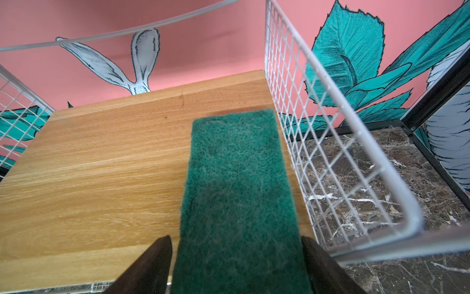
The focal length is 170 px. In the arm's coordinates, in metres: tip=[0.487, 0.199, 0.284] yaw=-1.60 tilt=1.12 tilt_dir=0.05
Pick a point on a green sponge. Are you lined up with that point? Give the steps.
Green sponge: pixel (240, 246)
Spot straight below the gripper: (231, 246)
Offset right in the picture ≈ 0.007 m
Offset up in the picture ≈ -0.002 m
Picture right, in the arm's axes = (cos(yaw), sin(yaw)) = (cos(-1.60), sin(-1.60)) = (-0.029, -1.000)
Picture up, in the arm's axes = (-sin(yaw), cos(yaw)) = (1.000, -0.029)
Move = offset right * picture right + offset up * picture up = 0.007 * (-0.029, -1.000) + (-0.002) * (1.000, -0.029) = (-0.002, -0.007) m
Target = tip + move = (0.487, 0.199) + (-0.002, -0.007) = (0.485, 0.192) m
Length of the move = sqrt((-0.002)^2 + (-0.007)^2) = 0.007 m
Lined up (within 0.02 m)? 0.007 < 0.02, so yes
